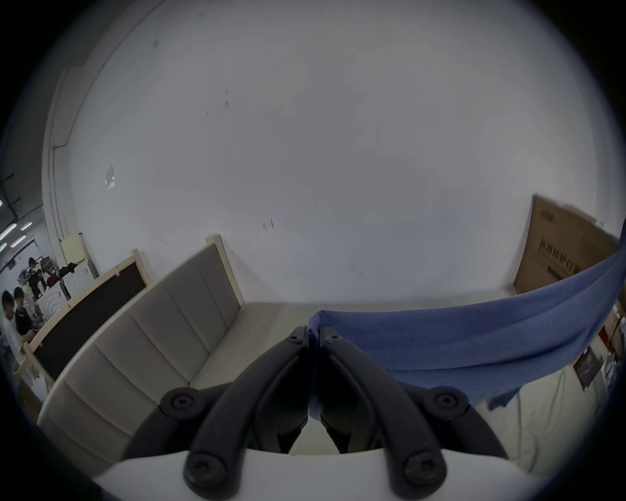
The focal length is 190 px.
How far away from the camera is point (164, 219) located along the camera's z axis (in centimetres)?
81.6

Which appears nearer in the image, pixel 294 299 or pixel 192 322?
pixel 192 322

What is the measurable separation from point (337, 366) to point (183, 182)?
971 millimetres

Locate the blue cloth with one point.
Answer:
[474, 339]

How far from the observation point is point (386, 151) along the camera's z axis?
1.749 ft

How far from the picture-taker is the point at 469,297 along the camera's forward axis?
0.63 metres

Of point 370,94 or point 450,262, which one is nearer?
point 370,94

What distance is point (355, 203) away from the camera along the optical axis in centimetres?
63.1

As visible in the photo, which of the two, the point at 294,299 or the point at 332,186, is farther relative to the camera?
the point at 294,299

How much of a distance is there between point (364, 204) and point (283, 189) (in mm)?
300

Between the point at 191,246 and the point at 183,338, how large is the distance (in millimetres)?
520

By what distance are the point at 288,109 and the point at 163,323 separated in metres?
0.83

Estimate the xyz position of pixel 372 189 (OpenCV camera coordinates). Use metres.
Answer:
(0.205, -0.216, 0.599)

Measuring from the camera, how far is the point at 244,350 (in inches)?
24.20

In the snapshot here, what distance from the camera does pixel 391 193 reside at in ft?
1.94

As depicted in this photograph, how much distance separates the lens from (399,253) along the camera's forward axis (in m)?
0.68

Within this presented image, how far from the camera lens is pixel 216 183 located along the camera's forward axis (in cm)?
68.4

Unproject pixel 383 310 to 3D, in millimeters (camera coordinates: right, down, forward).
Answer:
(292, 246, 716)
